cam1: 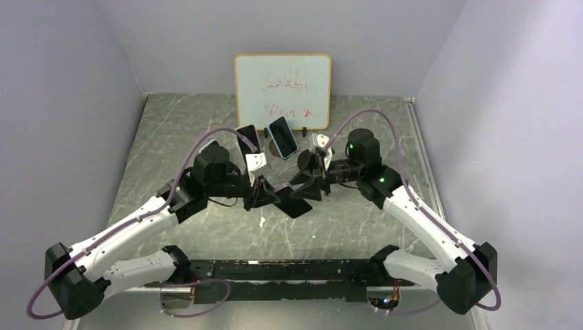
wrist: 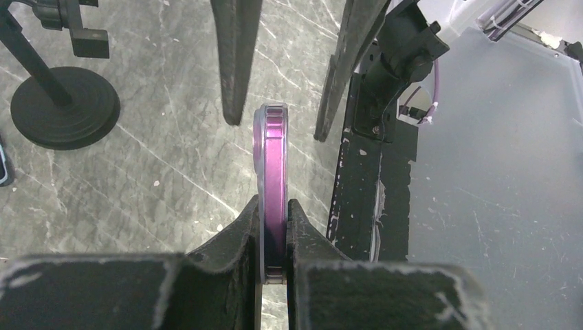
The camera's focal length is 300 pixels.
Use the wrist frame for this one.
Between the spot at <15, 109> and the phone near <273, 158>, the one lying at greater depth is the spot at <15, 109>.
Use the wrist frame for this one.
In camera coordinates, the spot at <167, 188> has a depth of 36.3 centimetres.
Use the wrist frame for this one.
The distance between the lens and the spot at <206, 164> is 38.6 centimetres.
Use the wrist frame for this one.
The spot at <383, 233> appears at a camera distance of 40.4 centimetres.
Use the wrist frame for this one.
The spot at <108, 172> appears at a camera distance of 35.3 centimetres.
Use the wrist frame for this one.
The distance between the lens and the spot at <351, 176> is 42.7 centimetres.
